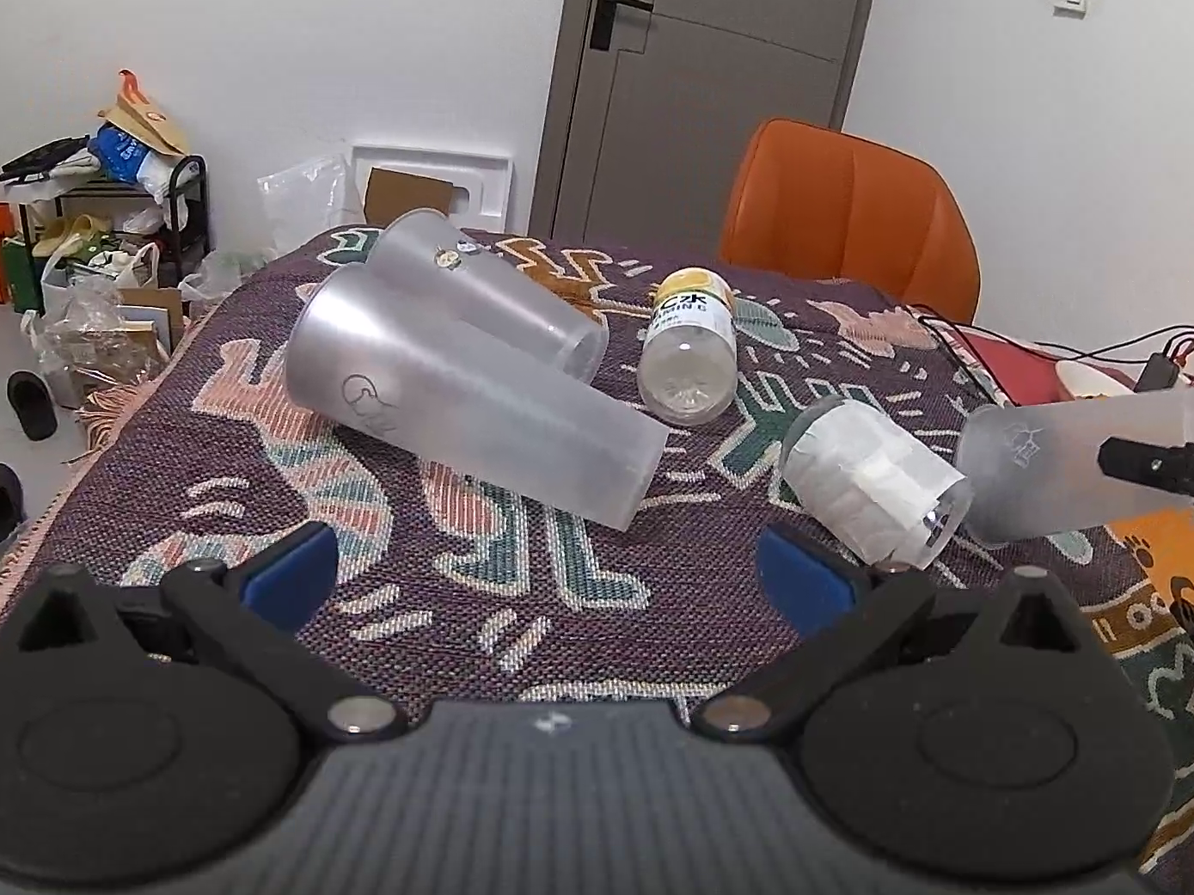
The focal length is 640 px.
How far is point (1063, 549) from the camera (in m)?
0.321
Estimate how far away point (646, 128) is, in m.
1.661
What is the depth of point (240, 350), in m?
0.381
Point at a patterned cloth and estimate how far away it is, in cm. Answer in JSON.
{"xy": [469, 591], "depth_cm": 25.9}
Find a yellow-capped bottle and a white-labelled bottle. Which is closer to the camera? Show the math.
Yellow-capped bottle: at (686, 346), depth ≈ 36.9 cm
White-labelled bottle: at (870, 479), depth ≈ 27.1 cm
Comparison: 27.1 < 36.9
Closer: white-labelled bottle
